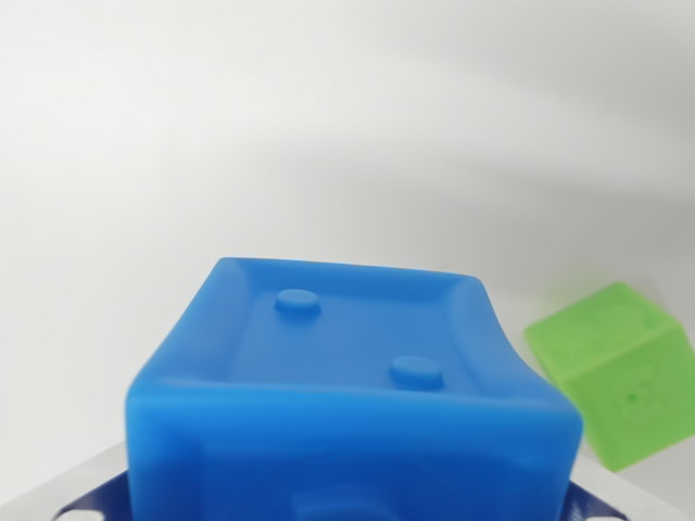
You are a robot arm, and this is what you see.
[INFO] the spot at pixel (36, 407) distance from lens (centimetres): 29
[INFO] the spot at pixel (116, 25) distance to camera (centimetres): 24
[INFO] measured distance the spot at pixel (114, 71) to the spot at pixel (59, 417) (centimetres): 18
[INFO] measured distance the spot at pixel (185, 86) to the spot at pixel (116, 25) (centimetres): 4
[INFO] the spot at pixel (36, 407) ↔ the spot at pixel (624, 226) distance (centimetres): 31
